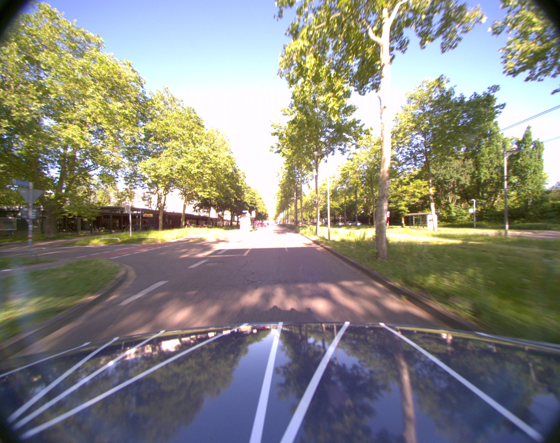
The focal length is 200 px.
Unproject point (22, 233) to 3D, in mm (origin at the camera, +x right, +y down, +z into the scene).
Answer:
(-34629, 1374, 26297)

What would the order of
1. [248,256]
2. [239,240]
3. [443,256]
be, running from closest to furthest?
[443,256]
[248,256]
[239,240]

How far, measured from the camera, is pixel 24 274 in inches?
276

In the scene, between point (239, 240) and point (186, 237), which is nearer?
point (239, 240)

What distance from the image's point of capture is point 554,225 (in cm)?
2481

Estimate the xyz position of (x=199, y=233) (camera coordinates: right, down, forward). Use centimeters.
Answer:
(-1039, 118, 2499)

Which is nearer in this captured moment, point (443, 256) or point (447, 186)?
point (443, 256)

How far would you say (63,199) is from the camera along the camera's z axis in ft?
62.8

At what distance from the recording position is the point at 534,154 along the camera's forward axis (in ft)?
90.5

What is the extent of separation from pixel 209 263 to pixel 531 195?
44922mm

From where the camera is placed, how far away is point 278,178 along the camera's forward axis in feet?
145

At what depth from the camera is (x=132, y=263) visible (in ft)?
28.2

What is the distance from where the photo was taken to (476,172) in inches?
1343

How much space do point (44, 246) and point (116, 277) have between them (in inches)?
752

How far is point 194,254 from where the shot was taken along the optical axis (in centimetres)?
1038

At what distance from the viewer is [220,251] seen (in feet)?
36.8

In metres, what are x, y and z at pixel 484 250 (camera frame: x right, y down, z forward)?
(9.04, 1.20, 8.73)

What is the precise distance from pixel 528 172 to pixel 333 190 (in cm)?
2938

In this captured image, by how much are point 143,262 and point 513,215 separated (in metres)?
50.1

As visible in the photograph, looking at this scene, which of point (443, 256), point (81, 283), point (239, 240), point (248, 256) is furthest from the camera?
point (239, 240)

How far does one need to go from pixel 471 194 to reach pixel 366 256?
55651 millimetres

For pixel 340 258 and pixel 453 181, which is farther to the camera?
pixel 453 181

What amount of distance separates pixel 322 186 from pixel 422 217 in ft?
77.4
